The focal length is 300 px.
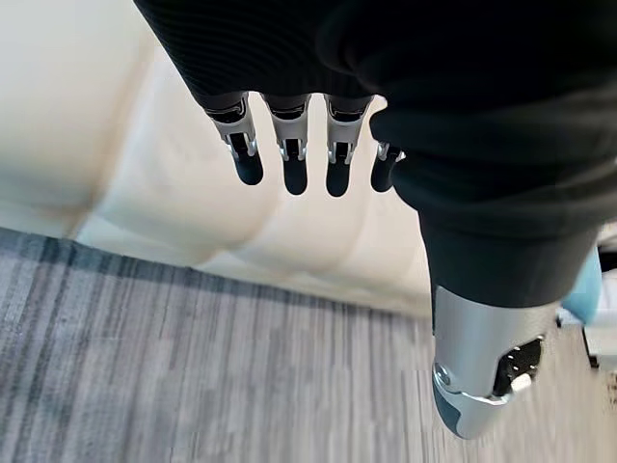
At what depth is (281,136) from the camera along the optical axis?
15.7 cm

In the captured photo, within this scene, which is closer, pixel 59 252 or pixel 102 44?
pixel 102 44

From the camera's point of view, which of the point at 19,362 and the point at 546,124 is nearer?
the point at 546,124

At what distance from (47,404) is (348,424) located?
0.747 metres

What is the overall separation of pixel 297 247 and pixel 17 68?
1.152ft

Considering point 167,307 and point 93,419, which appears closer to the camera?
point 93,419

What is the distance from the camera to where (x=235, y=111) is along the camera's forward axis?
11.6 centimetres

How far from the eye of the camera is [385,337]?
3.723 ft

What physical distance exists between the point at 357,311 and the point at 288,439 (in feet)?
1.468

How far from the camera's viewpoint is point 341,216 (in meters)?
0.493

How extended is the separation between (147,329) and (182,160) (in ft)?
1.386

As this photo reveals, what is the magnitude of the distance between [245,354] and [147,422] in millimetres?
232

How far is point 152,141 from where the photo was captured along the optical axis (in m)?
0.302

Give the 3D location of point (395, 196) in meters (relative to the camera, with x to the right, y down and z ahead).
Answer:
(0.162, -0.109, 0.615)

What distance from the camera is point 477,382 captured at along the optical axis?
0.075 metres

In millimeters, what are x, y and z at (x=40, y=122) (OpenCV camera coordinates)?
(-230, -105, 247)

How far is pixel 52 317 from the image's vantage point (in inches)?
19.75

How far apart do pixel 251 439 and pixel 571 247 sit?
81.2 cm

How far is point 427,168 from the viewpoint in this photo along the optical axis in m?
0.054

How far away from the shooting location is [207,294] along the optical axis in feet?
2.291

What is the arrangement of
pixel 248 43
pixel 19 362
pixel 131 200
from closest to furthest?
pixel 248 43 < pixel 131 200 < pixel 19 362

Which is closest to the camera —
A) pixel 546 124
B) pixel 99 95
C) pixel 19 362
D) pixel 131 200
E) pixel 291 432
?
pixel 546 124

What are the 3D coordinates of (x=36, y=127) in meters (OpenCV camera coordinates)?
(-0.233, -0.101, 0.247)
